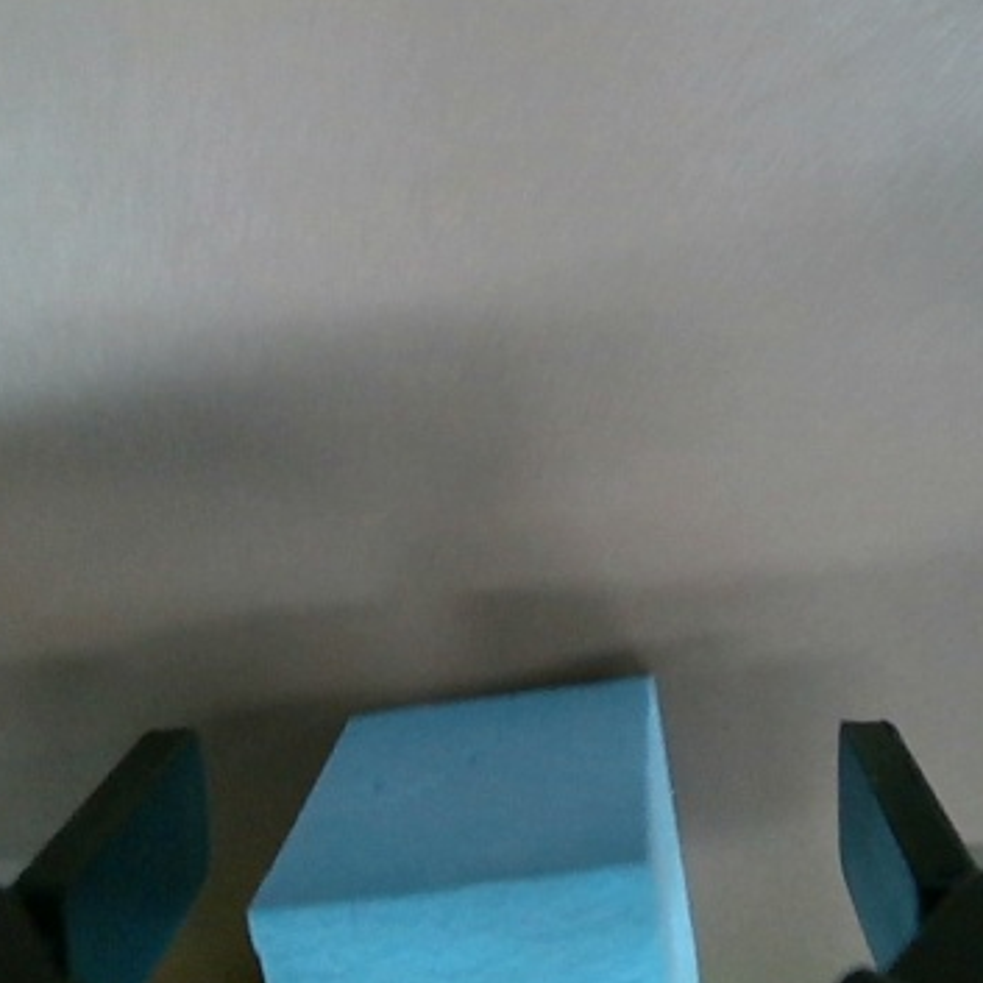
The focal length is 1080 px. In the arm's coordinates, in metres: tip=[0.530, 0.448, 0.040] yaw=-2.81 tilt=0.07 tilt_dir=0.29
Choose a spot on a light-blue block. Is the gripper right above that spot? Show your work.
Light-blue block: pixel (480, 861)
Spot straight below the gripper: (549, 648)
Offset right in the picture ≈ -0.004 m
Offset up in the picture ≈ -0.007 m
Picture right, in the arm's axes = (cos(yaw), sin(yaw)) = (cos(-2.81), sin(-2.81)) = (-0.946, -0.326)
Picture up, in the arm's axes = (-sin(yaw), cos(yaw)) = (0.326, -0.946)
Move = offset right · picture right + offset up · picture up = -0.004 · (-0.946, -0.326) + (-0.007) · (0.326, -0.946) = (0.002, 0.008) m
Goal = tip + move = (0.530, 0.448) + (0.002, 0.008) = (0.532, 0.456) m
Distance to move = √(0.002² + 0.008²) = 0.008 m
Lined up (within 0.02 m)? 0.008 < 0.02, so yes
